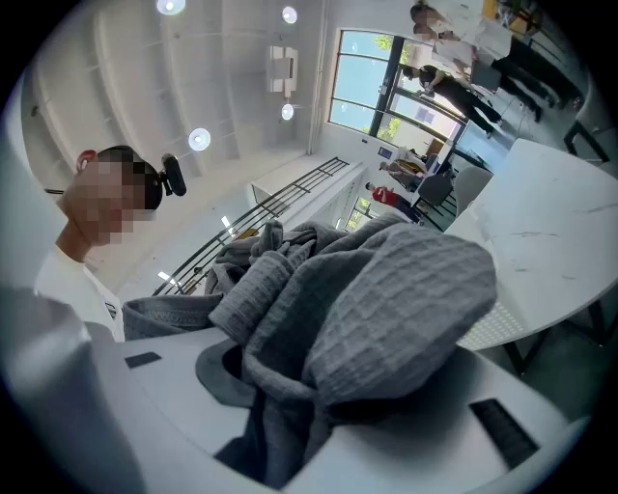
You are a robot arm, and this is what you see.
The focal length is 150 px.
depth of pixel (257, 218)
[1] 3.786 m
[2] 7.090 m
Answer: [1] 3.786 m
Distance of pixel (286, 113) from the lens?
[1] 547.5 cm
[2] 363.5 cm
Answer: [2] 363.5 cm
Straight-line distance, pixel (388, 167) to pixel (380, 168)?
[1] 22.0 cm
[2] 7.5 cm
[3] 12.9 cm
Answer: [1] 22.0 cm
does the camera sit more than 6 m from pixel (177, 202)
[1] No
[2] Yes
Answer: [1] No
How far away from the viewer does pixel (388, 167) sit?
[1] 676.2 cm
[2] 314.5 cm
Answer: [2] 314.5 cm
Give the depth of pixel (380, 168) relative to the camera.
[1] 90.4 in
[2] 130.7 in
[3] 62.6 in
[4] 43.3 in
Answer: [2] 130.7 in
